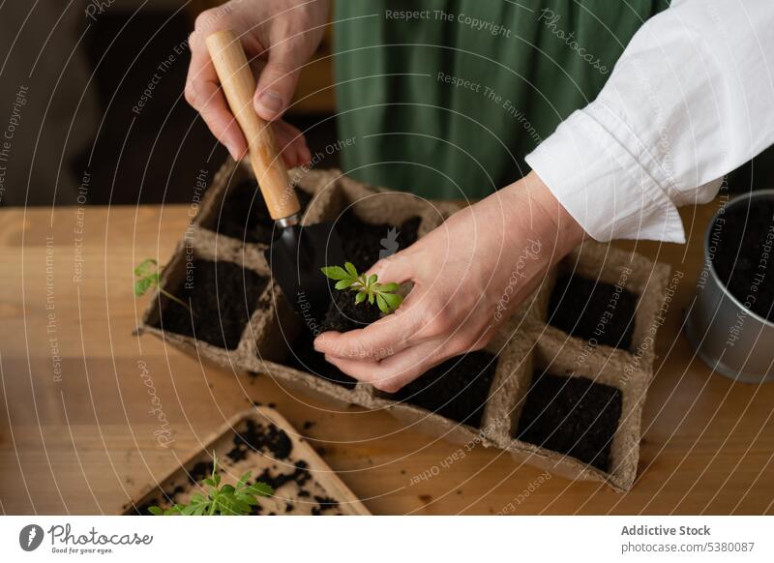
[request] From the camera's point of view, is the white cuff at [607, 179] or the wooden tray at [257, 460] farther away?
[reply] The wooden tray.
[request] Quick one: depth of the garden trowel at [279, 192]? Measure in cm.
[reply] 60.3 centimeters.
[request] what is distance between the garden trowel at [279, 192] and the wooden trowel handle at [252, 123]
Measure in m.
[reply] 0.052 meters.
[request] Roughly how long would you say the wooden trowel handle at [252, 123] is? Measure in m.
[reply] 0.138 meters.
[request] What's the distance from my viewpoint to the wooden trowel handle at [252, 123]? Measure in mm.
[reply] 588 millimeters.
